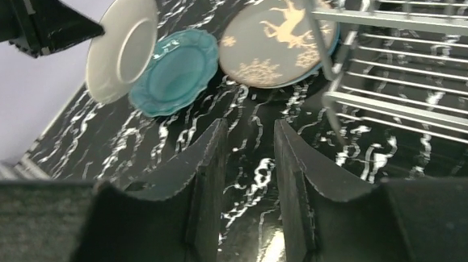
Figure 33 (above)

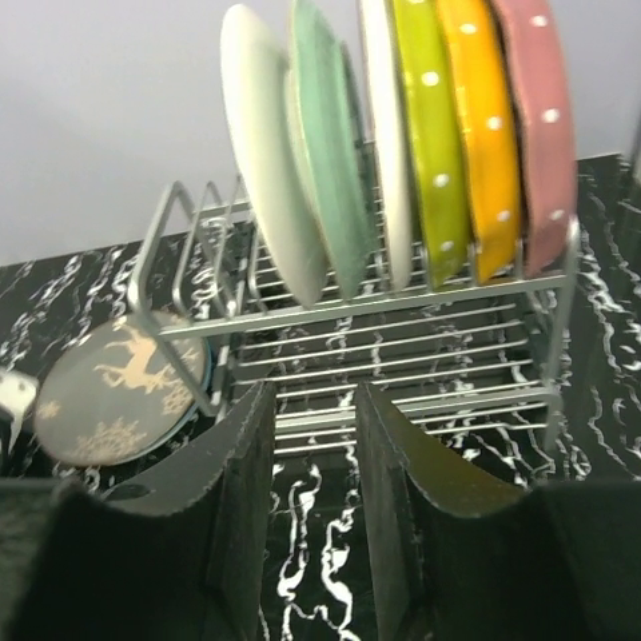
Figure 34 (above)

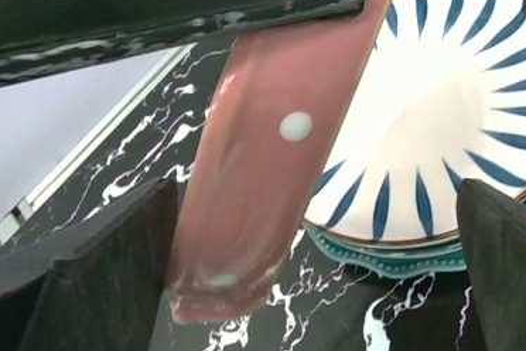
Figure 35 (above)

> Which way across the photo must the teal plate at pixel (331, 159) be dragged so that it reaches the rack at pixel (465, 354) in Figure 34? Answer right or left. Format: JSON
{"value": "right"}
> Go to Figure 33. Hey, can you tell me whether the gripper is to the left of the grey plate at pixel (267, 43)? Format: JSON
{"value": true}
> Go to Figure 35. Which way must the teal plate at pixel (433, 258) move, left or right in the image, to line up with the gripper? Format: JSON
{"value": "left"}
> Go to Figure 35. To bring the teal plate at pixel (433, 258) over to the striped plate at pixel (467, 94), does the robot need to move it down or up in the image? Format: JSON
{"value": "up"}
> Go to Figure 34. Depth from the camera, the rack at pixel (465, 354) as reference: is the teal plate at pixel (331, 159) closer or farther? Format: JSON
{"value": "closer"}
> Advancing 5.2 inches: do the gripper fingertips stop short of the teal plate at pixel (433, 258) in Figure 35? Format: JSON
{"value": false}
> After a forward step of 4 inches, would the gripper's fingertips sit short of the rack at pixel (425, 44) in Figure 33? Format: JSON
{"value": true}
